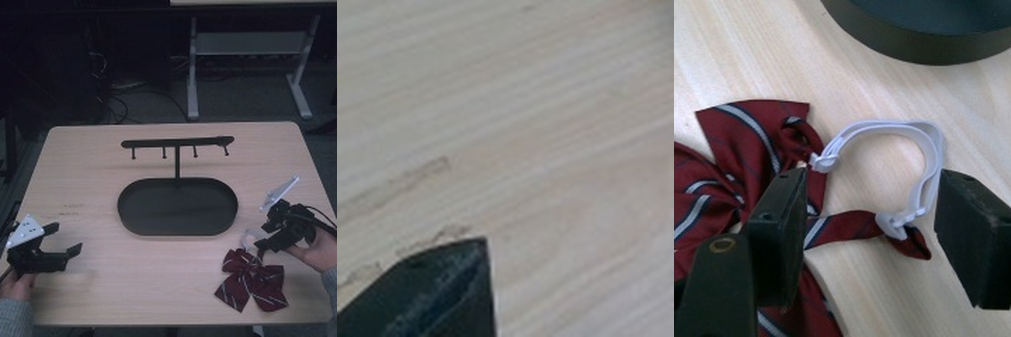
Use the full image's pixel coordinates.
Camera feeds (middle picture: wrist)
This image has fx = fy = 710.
The depth at point [400, 30] is 275 millimeters.
Depth-wise, of point [380, 126] and point [420, 332], the nearer is point [420, 332].
The difference in camera distance, point [646, 50] minus point [358, 230], is 35 millimeters.
In camera coordinates, point [518, 270] has a depth of 191 millimeters.
